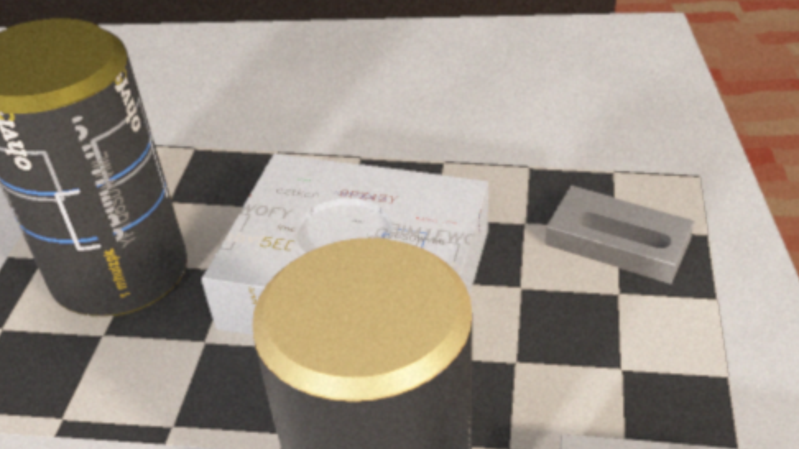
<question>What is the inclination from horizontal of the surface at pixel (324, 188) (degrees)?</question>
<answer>0°</answer>
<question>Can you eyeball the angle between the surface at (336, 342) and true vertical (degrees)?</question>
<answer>90°</answer>
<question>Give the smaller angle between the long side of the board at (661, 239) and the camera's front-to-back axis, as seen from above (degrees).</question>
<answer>60°</answer>
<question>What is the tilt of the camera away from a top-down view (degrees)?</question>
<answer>49°</answer>
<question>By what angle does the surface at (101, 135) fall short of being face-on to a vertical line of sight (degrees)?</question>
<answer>90°</answer>
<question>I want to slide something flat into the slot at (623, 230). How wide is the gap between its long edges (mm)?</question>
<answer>12 millimeters</answer>
